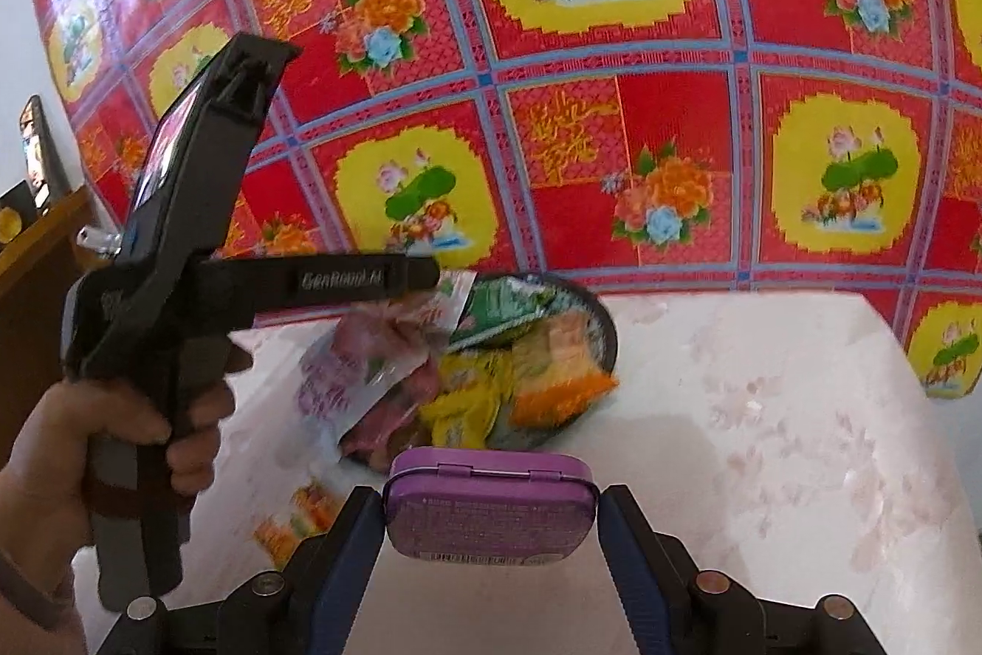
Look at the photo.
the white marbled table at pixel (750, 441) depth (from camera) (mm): 183
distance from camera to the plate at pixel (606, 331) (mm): 245
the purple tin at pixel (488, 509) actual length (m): 0.054
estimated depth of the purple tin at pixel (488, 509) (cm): 11.0
